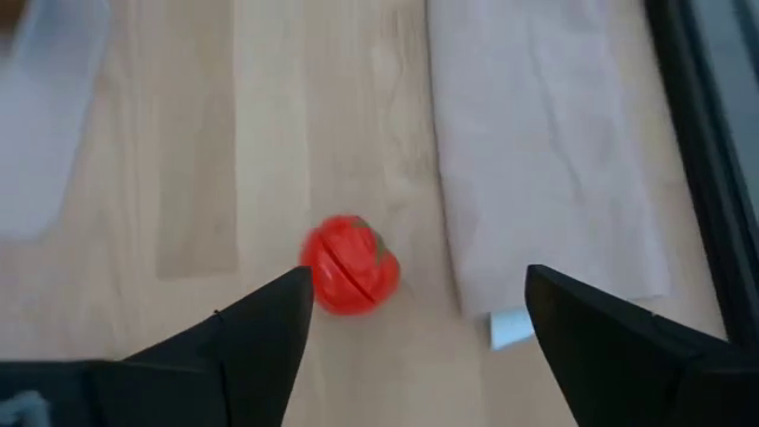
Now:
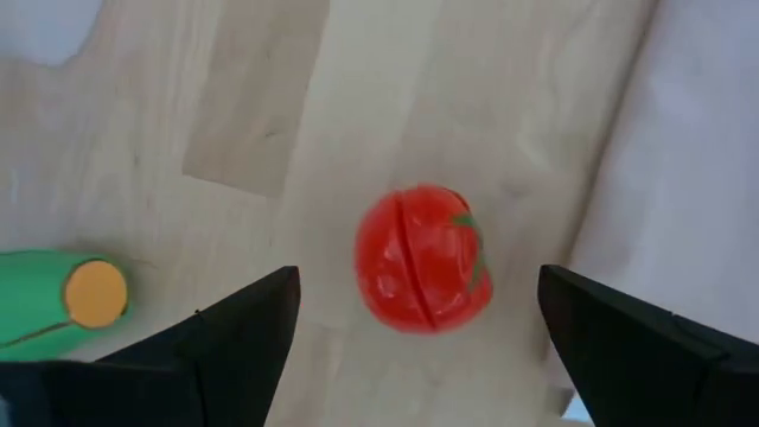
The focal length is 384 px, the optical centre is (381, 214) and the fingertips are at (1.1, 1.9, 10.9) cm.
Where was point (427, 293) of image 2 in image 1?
[358, 279]
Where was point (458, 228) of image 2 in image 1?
[359, 229]
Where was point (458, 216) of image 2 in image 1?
[358, 224]
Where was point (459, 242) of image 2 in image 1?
[362, 237]
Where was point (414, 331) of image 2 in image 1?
[361, 312]
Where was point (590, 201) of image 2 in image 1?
[443, 196]
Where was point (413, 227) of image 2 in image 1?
[333, 243]
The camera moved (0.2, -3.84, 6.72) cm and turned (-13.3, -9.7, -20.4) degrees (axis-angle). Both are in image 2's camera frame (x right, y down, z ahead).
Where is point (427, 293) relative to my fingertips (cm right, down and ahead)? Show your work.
Same point in image 1: (358, 279)
Lens distortion: small
Without the rotation = (358, 279) rotated by (13.3, 9.7, 20.4) degrees = (417, 190)
Shift in y = 190 - 293 = -103 px
Pixels from centre = 190 - 214 = -24 px
Depth = (focal length × move down - pixels from centre × move ahead) / shift = (384 × (-3.84) - (-24) × 6.72) / (-103) = (-1474.56 - (-161.28)) / (-103) = -1313.28 / (-103) = 12.8 cm
Right of the camera = (x - centre x) × depth / focal length = (427 - 381) × 12.8 / 384 = 1.5 cm
Down from the camera = (y - centre y) × depth / focal length = (293 - 214) × 12.8 / 384 = 2.6 cm
From the fingertips = (right, down, depth) - fingertips = (1.5, 2.6, 12.8) - (1.1, 1.9, 10.9) = (0.4, 0.7, 1.9) cm
Between the fingers? maybe
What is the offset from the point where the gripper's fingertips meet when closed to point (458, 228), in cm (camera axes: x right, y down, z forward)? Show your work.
Same point in image 1: (359, 229)
Lens distortion: small
Without the rotation = (359, 229) rotated by (13.3, 9.7, 20.4) degrees = (435, 143)
Shift in y = 143 - 228 = -85 px
Pixels from centre = 143 - 214 = -71 px
Depth = (focal length × move down - pixels from centre × move ahead) / shift = (384 × (-3.84) - (-71) × 6.72) / (-85) = (-1474.56 - (-477.12)) / (-85) = -997.44 / (-85) = 11.7 cm
Right of the camera = (x - centre x) × depth / focal length = (458 - 381) × 11.7 / 384 = 2.3 cm
Down from the camera = (y - centre y) × depth / focal length = (228 - 214) × 11.7 / 384 = 0.4 cm
From the fingertips = (right, down, depth) - fingertips = (2.3, 0.4, 11.7) - (1.1, 1.9, 10.9) = (1.2, -1.5, 0.8) cm
Between the fingers? maybe
